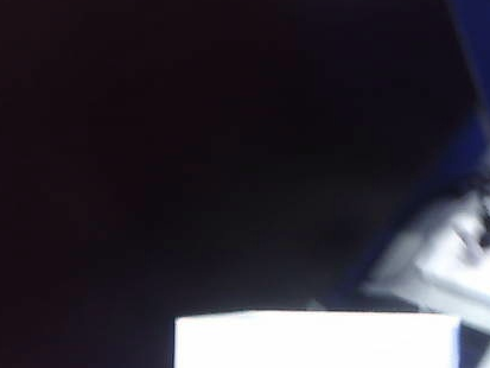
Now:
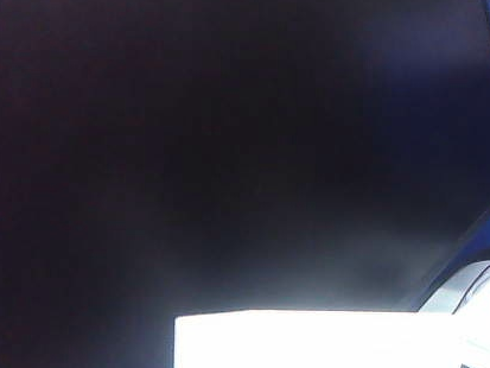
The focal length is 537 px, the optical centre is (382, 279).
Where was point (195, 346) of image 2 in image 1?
on the gripper
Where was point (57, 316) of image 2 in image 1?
out of view
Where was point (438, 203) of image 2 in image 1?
[386, 139]
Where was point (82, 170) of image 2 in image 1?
out of view
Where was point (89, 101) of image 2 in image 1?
out of view
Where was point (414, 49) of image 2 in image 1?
out of view
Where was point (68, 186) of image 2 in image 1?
out of view
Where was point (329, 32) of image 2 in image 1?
out of view
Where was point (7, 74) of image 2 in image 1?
out of view
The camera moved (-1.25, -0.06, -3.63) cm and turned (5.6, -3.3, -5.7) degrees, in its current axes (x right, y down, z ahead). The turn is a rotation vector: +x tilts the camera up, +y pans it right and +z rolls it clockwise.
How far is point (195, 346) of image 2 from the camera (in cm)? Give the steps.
Same point in image 1: it moves with the camera, so can't triangulate
Estimated depth ≈ 8.3 cm
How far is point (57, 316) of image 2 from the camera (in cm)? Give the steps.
Same point in image 1: out of view, so can't triangulate
Estimated depth ≈ 29.1 cm
